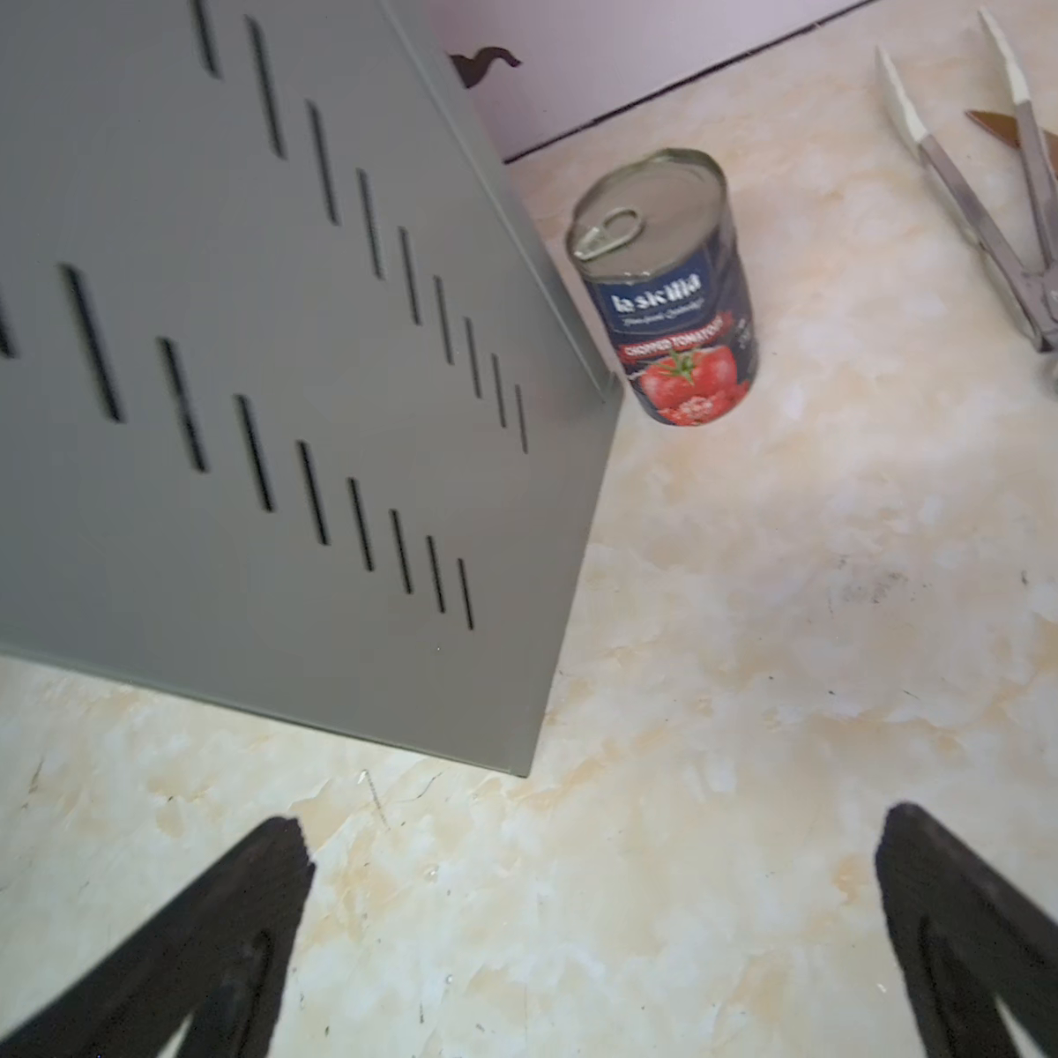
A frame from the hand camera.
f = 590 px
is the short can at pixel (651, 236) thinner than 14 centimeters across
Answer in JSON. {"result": true}
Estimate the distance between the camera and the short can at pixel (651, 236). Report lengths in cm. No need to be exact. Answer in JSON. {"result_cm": 25}
